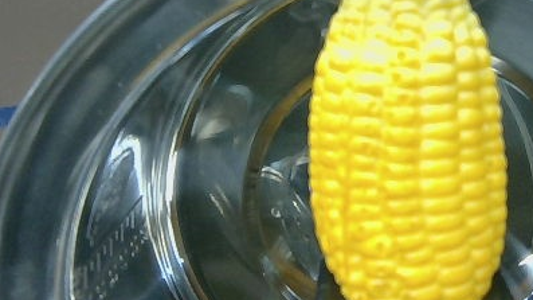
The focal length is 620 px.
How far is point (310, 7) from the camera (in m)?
0.21
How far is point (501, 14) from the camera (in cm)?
22.6
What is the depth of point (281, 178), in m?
0.26
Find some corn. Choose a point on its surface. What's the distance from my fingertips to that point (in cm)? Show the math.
Where the fingertips would meet: at (406, 294), depth ≈ 16.0 cm
Corn: at (406, 132), depth ≈ 13.6 cm
Ahead = object depth − fingertip depth = 13.6 − 16.0 = -2.4 cm
Right of the fingertips ≈ -0.2 cm
Down from the fingertips ≈ -4.4 cm
Total distance = √(ahead² + right² + down²) = √((-2.4)² + (-0.2)² + (-4.4)²) = 5.0 cm
